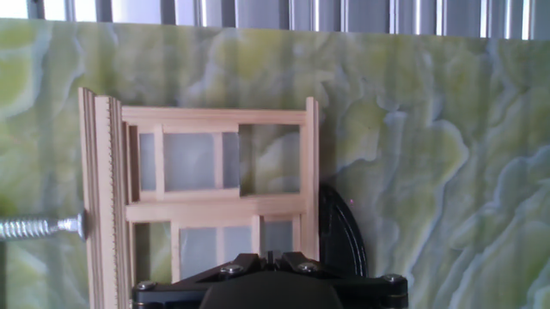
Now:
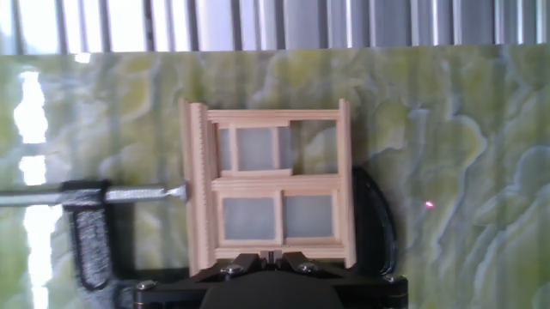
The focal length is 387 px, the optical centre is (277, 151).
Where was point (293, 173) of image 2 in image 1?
[241, 194]
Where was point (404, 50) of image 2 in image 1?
[382, 38]
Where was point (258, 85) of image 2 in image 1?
[195, 74]
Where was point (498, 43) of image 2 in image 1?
[483, 36]
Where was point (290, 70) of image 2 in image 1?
[239, 56]
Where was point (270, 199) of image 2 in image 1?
[211, 229]
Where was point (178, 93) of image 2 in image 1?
[77, 81]
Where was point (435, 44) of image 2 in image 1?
[417, 33]
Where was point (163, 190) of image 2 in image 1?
[52, 224]
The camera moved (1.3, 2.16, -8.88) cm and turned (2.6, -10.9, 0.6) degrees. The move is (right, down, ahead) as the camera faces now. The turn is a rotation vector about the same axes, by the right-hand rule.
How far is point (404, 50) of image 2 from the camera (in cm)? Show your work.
Match in image 1: (382, 38)
Lens distortion: small
Without the rotation = (382, 38) rotated by (-2.6, 10.9, -0.6) degrees = (463, 48)
Parallax in x = 463 - 404 = 59 px
Pixels from centre = 463 - 277 = 186 px
Depth = (focal length * move right - pixels from centre * move ahead) / parallax = (387 * 1.3 - 186 * (-8.88)) / 59 = (503.1 - (-1651.68)) / 59 = 2154.78 / 59 = 36.5 cm
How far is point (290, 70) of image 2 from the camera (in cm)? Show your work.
Match in image 1: (239, 56)
Lens distortion: small
Without the rotation = (239, 56) rotated by (-2.6, 10.9, -0.6) degrees = (312, 75)
Parallax in x = 312 - 290 = 22 px
Pixels from centre = 312 - 277 = 35 px
Depth = (focal length * move right - pixels from centre * move ahead) / parallax = (387 * 1.3 - 35 * (-8.88)) / 22 = (503.1 - (-310.8)) / 22 = 813.9 / 22 = 37.0 cm
